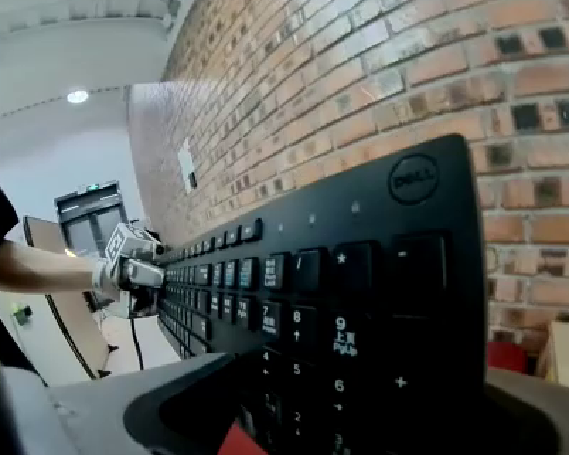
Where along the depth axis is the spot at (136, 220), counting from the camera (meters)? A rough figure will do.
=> Around 4.88 meters.
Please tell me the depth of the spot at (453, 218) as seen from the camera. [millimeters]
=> Around 55 millimeters.
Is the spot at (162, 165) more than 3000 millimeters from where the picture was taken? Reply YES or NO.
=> NO.
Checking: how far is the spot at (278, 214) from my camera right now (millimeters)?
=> Around 118 millimeters.
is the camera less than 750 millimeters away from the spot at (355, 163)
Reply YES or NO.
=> YES.
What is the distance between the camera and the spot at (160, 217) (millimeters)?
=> Around 3004 millimeters.
